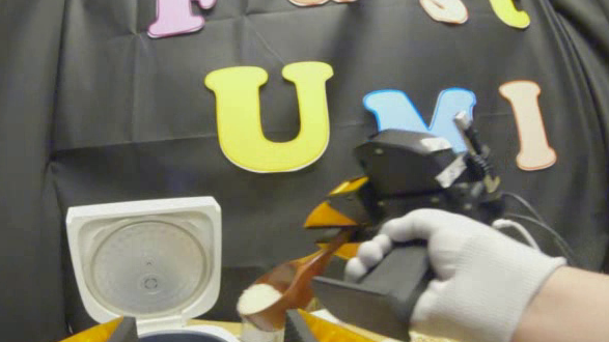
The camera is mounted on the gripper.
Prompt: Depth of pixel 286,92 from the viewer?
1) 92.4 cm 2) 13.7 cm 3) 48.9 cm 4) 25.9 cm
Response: 1

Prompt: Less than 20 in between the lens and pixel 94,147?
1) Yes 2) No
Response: 2

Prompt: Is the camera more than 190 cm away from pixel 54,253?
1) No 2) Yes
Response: 1

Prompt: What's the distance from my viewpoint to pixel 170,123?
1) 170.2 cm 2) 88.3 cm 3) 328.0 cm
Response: 2

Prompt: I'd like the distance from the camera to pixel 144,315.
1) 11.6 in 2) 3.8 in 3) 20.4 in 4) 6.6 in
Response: 3

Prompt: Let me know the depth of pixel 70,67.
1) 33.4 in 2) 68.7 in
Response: 1

